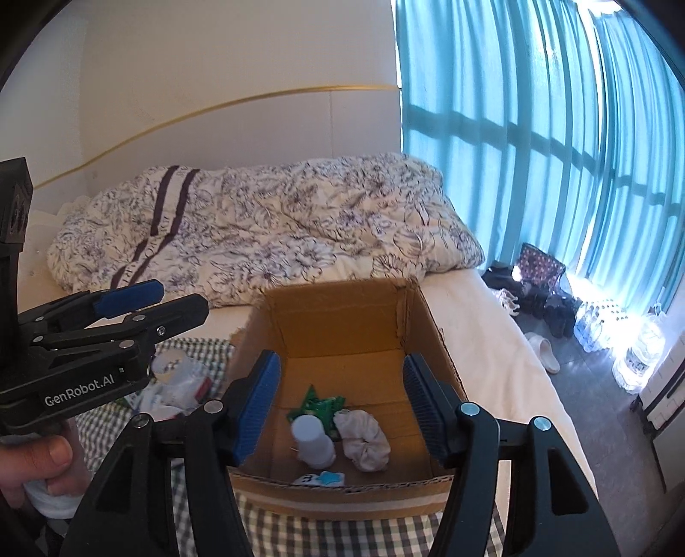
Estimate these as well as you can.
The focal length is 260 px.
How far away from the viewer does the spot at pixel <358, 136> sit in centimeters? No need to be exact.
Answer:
110
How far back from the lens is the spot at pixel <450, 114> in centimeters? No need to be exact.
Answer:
107
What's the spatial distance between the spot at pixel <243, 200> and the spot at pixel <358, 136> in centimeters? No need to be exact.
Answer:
65
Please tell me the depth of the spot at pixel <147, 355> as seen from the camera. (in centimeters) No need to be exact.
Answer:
9
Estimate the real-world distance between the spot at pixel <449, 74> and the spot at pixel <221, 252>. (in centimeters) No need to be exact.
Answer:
135
